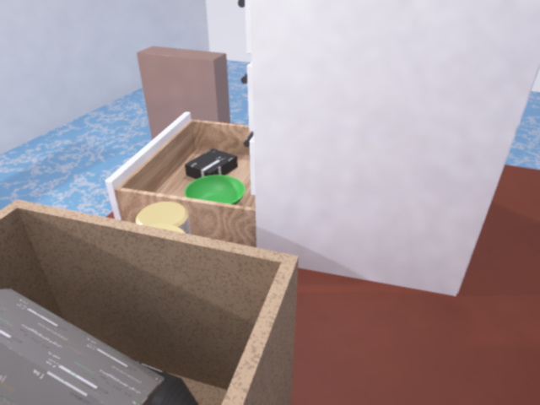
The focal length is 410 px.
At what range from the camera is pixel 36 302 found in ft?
1.499

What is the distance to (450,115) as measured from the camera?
1.533 feet

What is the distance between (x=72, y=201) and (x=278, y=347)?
2423 millimetres

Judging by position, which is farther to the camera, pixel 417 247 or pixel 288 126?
pixel 417 247

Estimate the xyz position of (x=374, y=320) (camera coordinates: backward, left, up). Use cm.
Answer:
(-56.9, -14.5, -16.4)

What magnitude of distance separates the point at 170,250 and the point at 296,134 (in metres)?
0.239

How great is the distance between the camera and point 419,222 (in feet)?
1.817

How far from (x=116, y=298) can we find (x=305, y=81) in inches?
12.94

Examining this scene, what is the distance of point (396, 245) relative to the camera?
1.919ft

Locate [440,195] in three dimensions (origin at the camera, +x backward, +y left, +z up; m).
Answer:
(-0.524, -0.219, 0.009)

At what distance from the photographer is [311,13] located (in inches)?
17.59

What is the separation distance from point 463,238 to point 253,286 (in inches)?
13.00

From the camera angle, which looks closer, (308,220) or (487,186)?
(487,186)

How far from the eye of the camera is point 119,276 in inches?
16.61

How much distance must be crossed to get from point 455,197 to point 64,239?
0.459 meters

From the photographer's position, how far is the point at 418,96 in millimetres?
466

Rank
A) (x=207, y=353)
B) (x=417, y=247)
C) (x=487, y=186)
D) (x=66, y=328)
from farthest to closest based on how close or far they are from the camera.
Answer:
(x=417, y=247) → (x=487, y=186) → (x=207, y=353) → (x=66, y=328)

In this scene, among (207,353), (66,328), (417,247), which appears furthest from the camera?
(417,247)

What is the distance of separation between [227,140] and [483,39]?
0.612m

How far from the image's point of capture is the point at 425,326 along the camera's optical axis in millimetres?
559

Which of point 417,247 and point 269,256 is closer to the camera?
point 269,256

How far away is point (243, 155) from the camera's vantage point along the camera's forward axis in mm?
950

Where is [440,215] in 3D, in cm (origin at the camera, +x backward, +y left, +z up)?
(-54.0, -22.6, -1.7)
